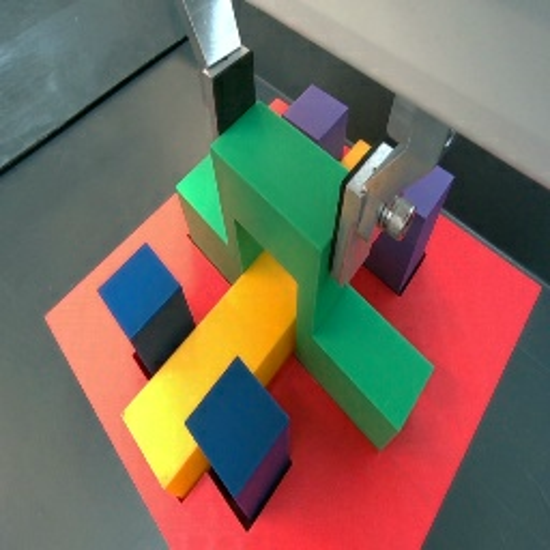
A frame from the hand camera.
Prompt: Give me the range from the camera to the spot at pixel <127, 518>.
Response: About 21.7 centimetres from the camera.

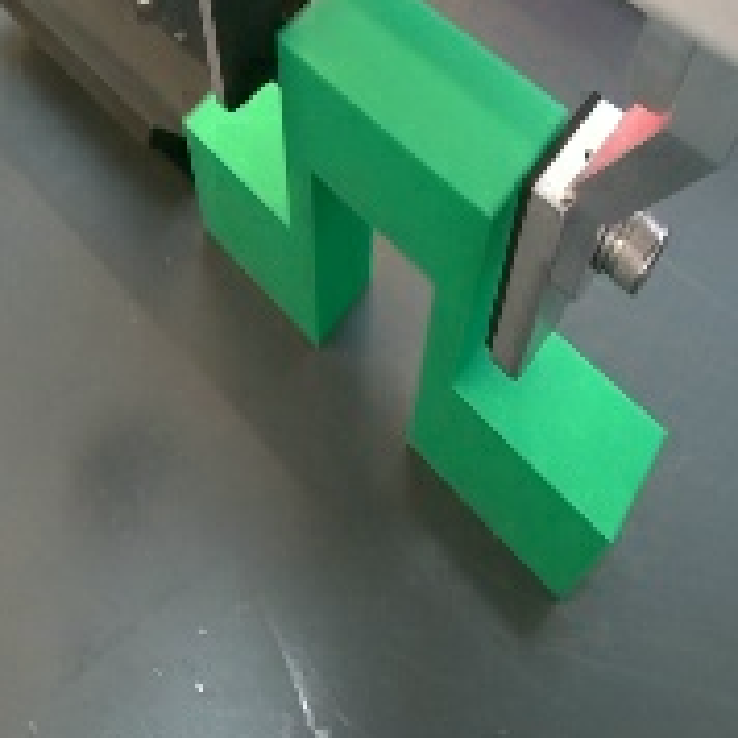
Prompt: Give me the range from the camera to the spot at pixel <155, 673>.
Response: About 19.2 centimetres from the camera.

